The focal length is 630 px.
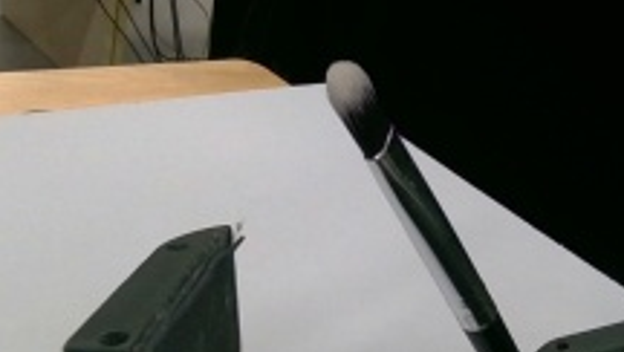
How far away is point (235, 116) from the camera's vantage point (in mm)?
504

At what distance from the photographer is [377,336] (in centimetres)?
32.9

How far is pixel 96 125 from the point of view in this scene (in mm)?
440

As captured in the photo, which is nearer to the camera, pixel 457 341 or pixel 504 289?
pixel 457 341

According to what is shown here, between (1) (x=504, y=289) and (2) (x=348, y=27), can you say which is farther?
(2) (x=348, y=27)

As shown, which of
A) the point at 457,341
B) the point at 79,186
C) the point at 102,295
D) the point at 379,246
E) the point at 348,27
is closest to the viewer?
the point at 102,295

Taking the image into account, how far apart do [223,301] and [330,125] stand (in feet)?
1.459

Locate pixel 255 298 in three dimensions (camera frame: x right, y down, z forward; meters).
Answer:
(-0.029, 0.065, 0.332)

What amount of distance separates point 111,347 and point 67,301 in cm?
24.6

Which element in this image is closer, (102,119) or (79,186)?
(79,186)

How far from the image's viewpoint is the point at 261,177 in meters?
0.438

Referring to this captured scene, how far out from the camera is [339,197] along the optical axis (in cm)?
44.4

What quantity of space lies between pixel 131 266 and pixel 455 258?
253mm

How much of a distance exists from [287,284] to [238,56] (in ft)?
4.138

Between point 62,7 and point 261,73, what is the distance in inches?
52.10

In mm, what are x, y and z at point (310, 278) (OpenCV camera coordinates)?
(0, 59, 357)

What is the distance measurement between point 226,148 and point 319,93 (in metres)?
0.162

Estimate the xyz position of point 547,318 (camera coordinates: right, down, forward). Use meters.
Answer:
(0.150, 0.091, 0.380)

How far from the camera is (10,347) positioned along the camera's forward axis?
26.8cm

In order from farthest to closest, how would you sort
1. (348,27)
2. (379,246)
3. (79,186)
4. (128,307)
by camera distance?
(348,27)
(379,246)
(79,186)
(128,307)

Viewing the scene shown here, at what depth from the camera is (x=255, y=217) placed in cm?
39.4

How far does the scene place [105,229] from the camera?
0.349 metres

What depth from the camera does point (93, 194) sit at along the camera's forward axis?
373 mm
